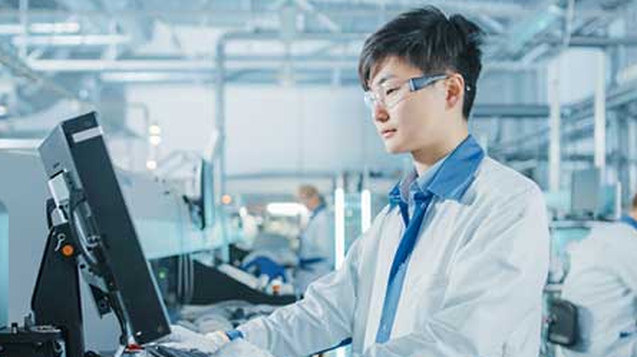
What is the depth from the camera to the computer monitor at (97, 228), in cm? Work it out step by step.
Opposite edges: (63, 120), (144, 343)
Actual span parallel to the image plane ≈ 34.0 cm
Apparent span = √((144 − 63)² + (343 − 120)²) = 237 px
Focal length ≈ 740 px
Depth = focal length × actual span / apparent span = 740 × 34.0 / 237 = 106.2 cm
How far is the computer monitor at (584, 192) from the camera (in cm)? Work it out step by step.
Opposite edges: (586, 168), (586, 217)
Actual span parallel to the image plane ≈ 30.8 cm
Apparent span = 217 − 168 = 49 px
Depth = focal length × actual span / apparent span = 740 × 30.8 / 49 = 465.1 cm
